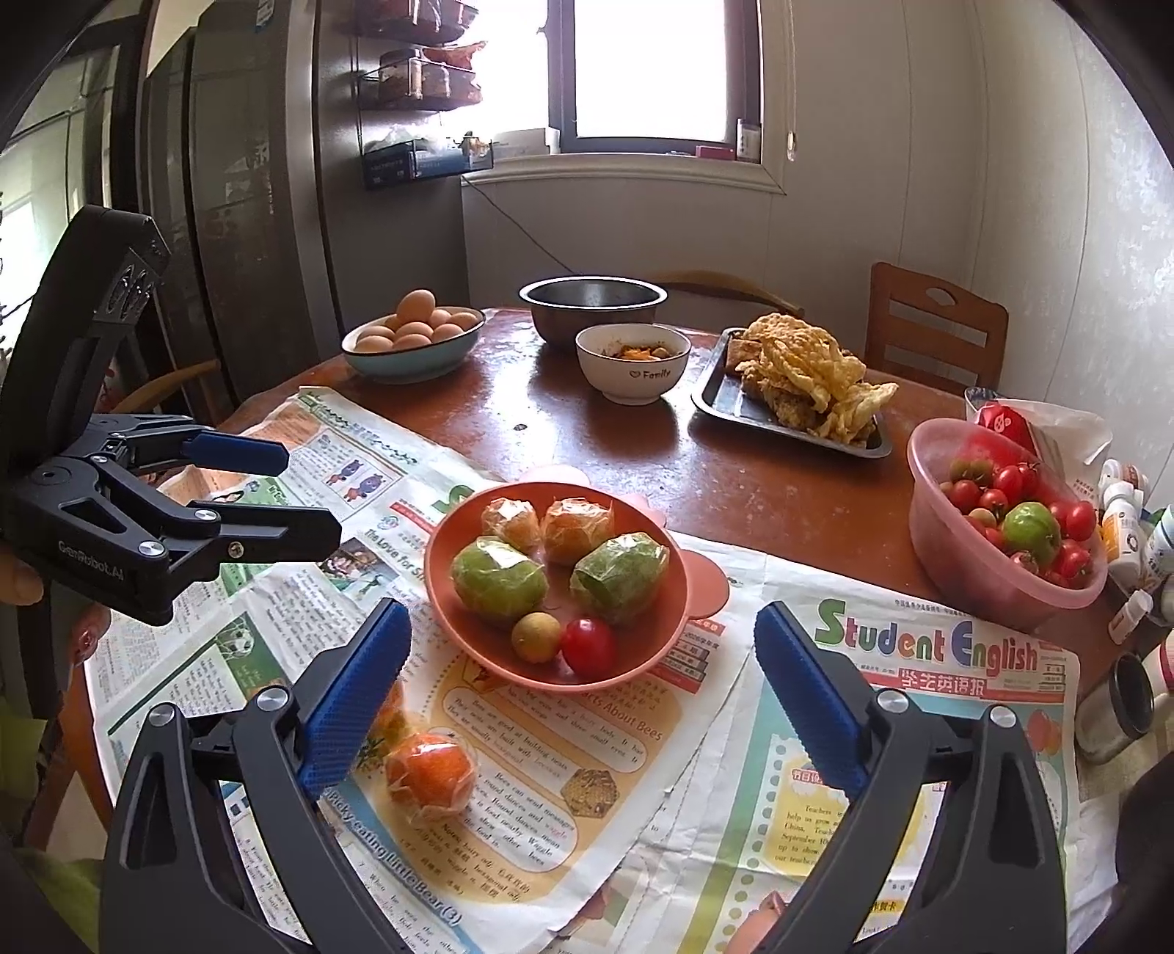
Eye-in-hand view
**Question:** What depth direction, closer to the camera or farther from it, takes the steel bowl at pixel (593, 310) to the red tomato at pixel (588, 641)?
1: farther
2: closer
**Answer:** 2

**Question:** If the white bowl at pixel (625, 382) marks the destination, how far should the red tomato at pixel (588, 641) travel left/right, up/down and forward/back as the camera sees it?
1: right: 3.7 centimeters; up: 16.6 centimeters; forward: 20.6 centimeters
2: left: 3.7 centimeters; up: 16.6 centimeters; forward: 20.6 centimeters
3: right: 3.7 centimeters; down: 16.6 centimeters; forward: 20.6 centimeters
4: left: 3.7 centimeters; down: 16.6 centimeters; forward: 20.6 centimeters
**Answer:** 1

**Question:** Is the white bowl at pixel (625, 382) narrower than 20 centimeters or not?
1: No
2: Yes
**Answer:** 2

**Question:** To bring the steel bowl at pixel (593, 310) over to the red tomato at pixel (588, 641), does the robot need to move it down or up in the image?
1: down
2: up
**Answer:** 1

